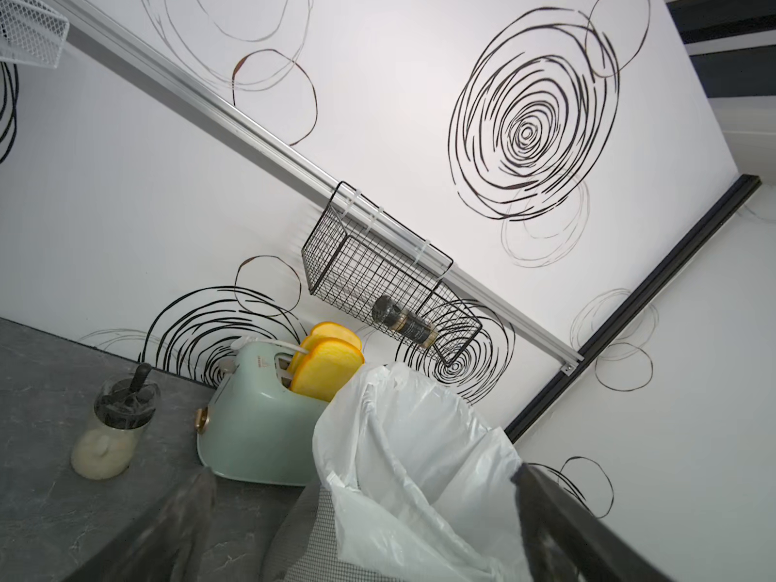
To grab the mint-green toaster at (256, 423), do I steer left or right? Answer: That's left.
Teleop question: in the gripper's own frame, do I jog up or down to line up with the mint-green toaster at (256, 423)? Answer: Move down.
